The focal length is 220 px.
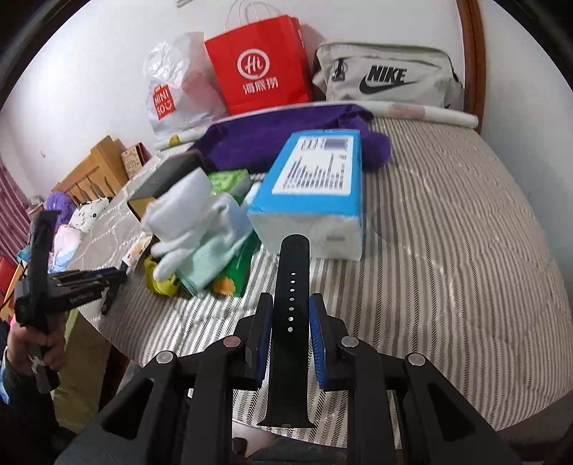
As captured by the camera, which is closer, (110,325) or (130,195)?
(110,325)

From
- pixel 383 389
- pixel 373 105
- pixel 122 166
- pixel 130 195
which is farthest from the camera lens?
pixel 122 166

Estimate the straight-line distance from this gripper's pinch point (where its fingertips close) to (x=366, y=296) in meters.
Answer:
0.07

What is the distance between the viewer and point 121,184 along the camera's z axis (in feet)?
2.73

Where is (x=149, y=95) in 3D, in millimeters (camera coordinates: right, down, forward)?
(-433, -452, 452)

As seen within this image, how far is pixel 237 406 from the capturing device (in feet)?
0.42

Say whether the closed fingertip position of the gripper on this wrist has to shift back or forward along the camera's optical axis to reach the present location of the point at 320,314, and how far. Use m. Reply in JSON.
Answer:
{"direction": "back", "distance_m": 0.035}

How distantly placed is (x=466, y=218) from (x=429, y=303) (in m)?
0.12

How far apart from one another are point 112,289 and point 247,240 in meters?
0.21

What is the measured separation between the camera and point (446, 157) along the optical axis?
10.70 inches

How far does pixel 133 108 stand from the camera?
24.30 inches

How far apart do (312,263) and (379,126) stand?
0.34 metres

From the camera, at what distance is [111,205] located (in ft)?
1.41

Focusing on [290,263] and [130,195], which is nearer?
[290,263]

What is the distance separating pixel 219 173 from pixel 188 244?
0.15 meters

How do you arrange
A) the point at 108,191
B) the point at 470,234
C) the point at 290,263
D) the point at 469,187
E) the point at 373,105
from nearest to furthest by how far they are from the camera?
the point at 290,263
the point at 470,234
the point at 469,187
the point at 373,105
the point at 108,191

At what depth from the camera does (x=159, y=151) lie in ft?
1.90

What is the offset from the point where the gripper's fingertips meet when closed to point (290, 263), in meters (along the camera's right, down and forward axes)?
(-0.002, -0.024, 0.008)

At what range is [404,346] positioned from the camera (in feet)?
0.45

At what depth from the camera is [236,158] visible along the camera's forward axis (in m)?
0.31

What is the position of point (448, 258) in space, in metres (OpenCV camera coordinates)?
(0.149, 0.014, 0.170)

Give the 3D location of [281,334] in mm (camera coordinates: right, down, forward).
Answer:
(-5, 44, 100)

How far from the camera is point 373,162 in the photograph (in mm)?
259

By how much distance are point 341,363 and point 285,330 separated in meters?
0.04

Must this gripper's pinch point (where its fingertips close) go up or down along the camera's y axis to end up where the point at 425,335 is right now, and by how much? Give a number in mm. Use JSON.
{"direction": "down", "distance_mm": 34}

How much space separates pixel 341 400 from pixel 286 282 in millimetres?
95
